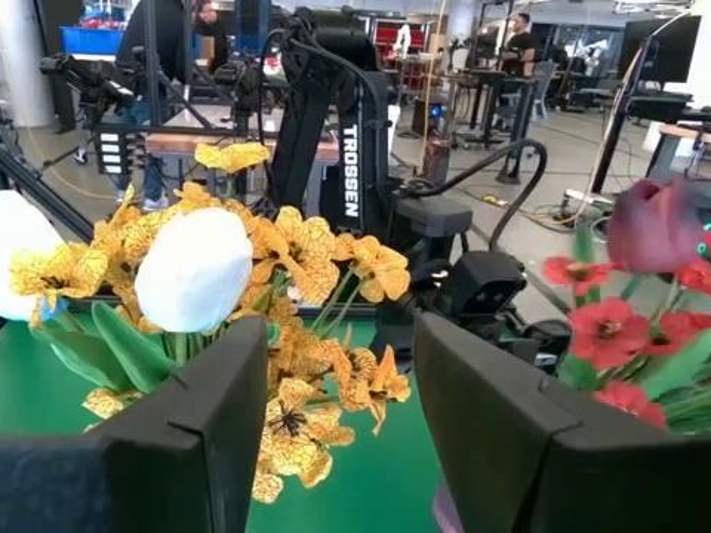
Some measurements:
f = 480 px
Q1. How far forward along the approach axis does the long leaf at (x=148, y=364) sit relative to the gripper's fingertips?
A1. 6.4 cm

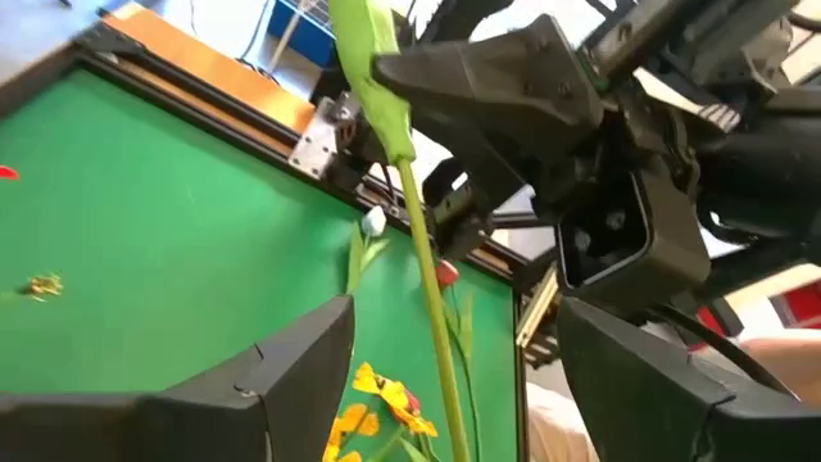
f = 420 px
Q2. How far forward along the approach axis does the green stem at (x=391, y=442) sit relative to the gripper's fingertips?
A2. 27.0 cm

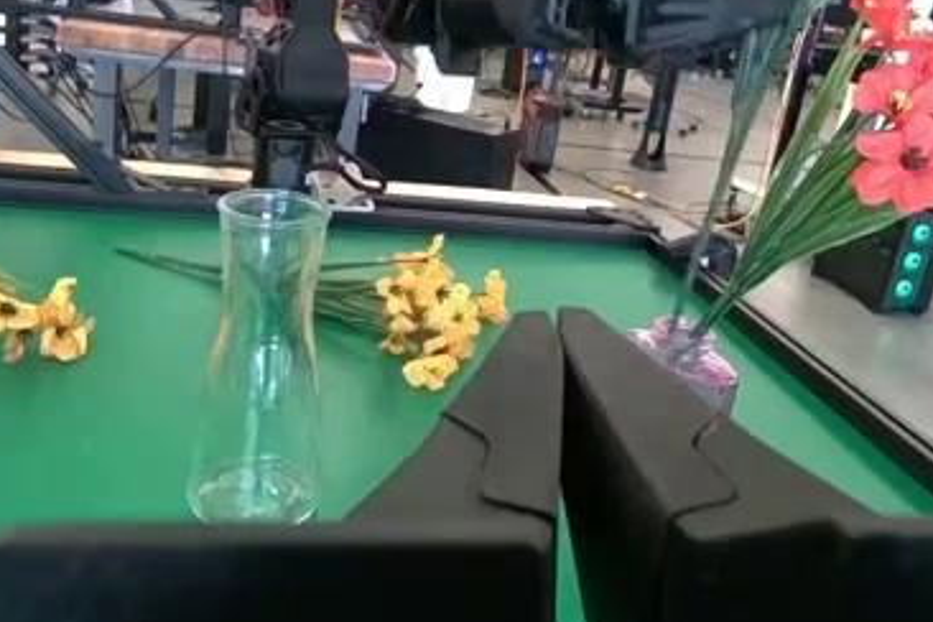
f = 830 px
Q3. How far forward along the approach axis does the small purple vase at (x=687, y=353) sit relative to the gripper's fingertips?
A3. 28.8 cm

